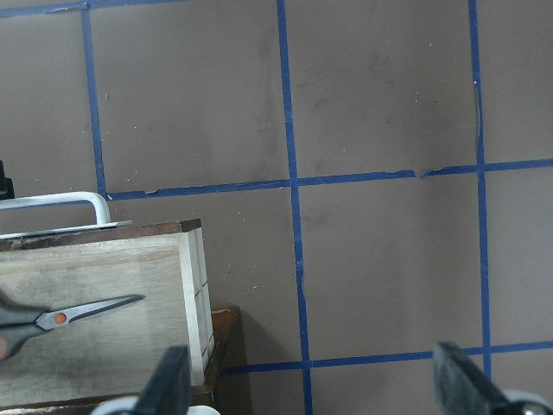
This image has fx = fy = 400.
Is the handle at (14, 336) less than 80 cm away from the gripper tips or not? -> yes
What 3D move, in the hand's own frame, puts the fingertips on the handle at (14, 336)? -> left by 26.5 cm; down by 8.7 cm; forward by 20.9 cm
